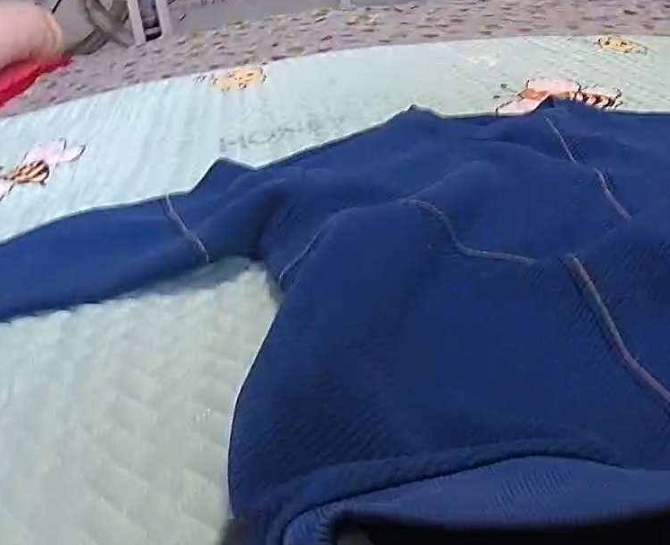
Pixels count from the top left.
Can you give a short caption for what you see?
Blue long-sleeved top on a pale green quilted cover
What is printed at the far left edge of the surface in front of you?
It is a cartoon bee with striped body and pale wings.
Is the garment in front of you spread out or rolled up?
Spread out
Point (535, 76) farther than the pale green quilted bed at (31, 445) by (cm)? Digits only.
49.2
